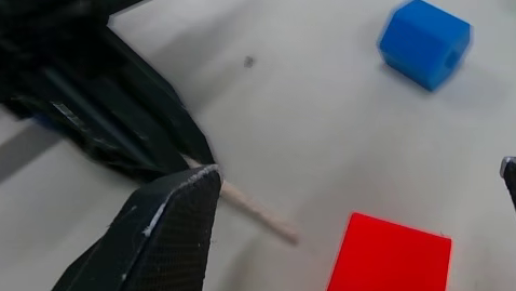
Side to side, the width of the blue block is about 0.036 metres.
